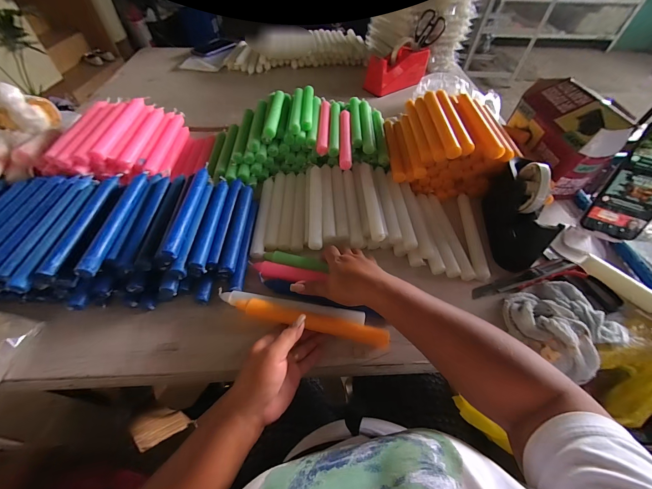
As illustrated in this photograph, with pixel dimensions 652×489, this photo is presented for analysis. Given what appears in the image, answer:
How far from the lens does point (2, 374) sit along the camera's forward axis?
356 mm

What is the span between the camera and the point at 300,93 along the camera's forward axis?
2.184 feet

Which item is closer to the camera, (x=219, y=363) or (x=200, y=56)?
(x=219, y=363)

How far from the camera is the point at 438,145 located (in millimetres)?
496

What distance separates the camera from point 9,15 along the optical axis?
158.8cm

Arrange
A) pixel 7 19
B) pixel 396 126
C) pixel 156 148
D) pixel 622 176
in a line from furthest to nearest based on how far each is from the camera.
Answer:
pixel 7 19, pixel 396 126, pixel 156 148, pixel 622 176

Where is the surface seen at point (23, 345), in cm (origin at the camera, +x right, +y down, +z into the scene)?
(-41.0, 13.8, 37.8)

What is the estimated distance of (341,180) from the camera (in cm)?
55.9

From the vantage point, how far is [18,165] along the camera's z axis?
1.647 ft

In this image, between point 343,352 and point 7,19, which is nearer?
point 343,352

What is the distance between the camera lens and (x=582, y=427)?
0.745ft

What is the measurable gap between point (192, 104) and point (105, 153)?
1.183 feet

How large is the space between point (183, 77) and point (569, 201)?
1108mm

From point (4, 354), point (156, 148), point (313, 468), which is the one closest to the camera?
point (313, 468)

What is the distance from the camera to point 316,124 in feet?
1.978

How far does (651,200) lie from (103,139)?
2.988 feet

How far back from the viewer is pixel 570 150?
51.2cm

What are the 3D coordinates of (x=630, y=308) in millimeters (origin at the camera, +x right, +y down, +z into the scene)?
(467, 98, 428)

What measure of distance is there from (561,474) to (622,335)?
298 millimetres

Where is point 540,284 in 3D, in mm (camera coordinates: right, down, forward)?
(345, 64, 447)

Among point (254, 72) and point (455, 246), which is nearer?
point (455, 246)

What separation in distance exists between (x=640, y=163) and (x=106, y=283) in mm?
789

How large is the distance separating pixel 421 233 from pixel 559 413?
28.7 cm
